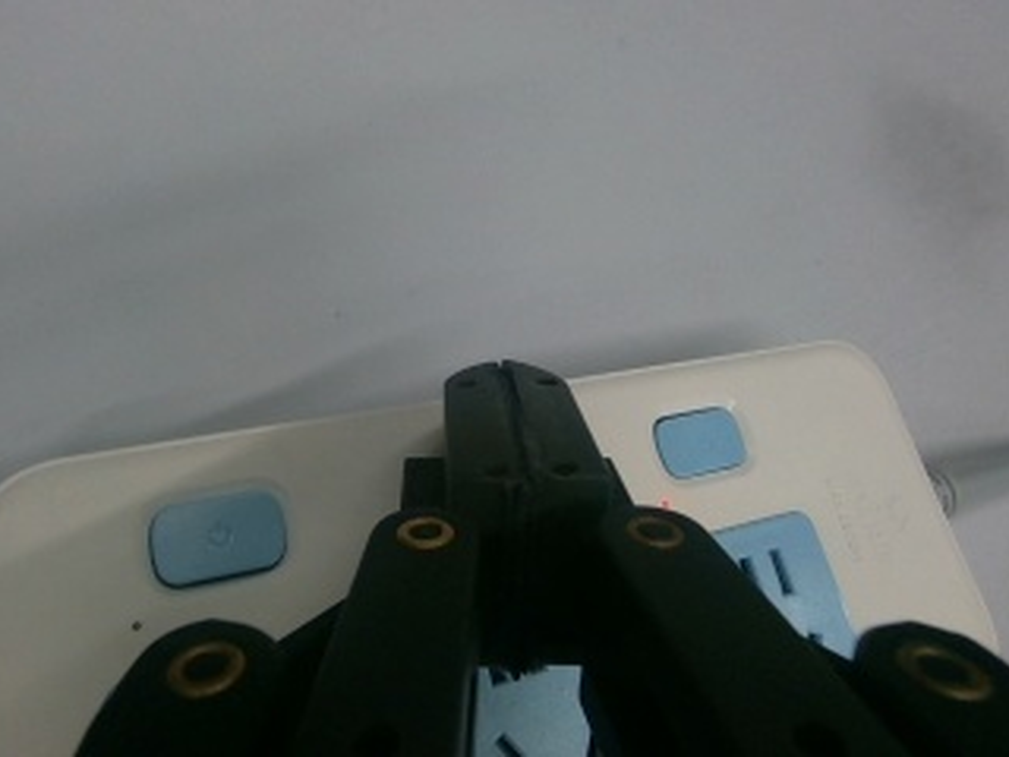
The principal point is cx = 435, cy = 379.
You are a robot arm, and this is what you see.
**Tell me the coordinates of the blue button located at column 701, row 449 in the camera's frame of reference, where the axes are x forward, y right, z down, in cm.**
(12.2, 4.8, 1.3)

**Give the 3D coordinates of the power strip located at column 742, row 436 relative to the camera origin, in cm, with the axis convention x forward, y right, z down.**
(12.6, 5.7, 1.1)

